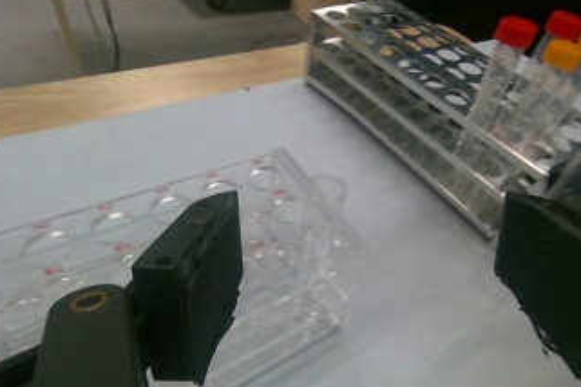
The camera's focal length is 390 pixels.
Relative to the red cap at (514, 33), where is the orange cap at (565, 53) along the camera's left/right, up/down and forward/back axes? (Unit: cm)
right by 3, down by 1, forward by 1

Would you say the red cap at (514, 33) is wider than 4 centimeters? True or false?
False.

